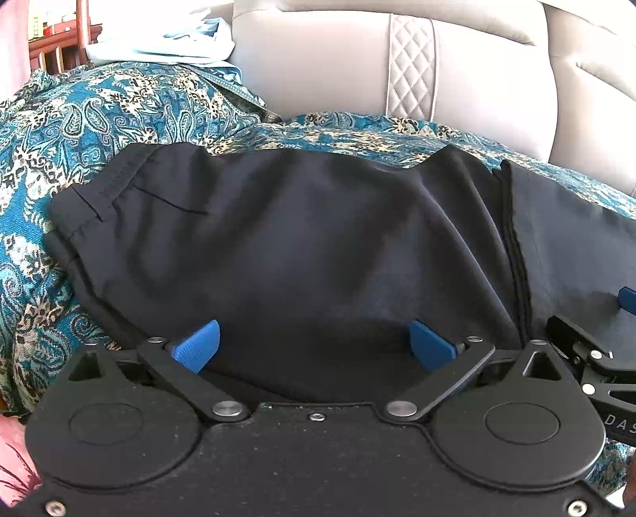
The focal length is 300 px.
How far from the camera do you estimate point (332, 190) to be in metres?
0.224

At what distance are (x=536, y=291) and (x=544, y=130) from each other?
1.613 ft

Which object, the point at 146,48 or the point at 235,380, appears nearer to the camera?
the point at 235,380

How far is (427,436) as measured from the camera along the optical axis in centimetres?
5.0

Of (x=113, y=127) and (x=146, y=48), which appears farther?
(x=146, y=48)

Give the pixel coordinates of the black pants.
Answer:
(302, 238)

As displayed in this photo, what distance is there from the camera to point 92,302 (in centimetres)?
15.8

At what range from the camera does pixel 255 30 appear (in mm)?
463

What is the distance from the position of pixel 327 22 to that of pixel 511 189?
0.459 meters

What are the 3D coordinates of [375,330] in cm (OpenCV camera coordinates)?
(3.1, 4.2, 15.0)

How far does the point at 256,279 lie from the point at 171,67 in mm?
456

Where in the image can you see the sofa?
(338, 67)

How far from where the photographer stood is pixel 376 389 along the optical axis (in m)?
0.130

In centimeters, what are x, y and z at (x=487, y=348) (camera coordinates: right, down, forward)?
(5.8, 3.3, 8.5)

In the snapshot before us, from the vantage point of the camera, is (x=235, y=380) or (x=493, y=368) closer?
(x=493, y=368)

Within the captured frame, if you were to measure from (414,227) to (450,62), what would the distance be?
42.0cm

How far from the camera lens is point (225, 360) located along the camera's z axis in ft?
0.456

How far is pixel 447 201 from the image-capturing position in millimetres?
215

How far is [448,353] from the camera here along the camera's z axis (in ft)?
0.311
